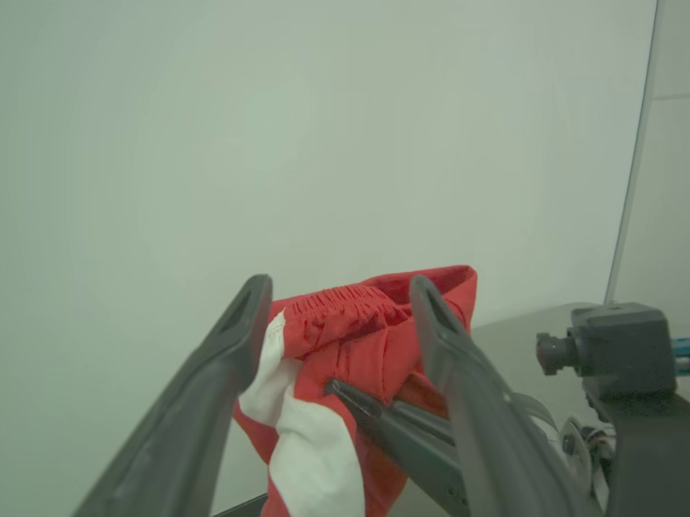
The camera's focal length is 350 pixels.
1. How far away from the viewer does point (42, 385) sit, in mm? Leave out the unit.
469
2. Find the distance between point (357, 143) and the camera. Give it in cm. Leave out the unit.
70.1
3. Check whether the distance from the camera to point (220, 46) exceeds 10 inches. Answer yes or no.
Yes.
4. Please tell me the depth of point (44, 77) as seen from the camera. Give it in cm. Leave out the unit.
42.3
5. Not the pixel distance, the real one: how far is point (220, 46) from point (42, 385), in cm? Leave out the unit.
56.6
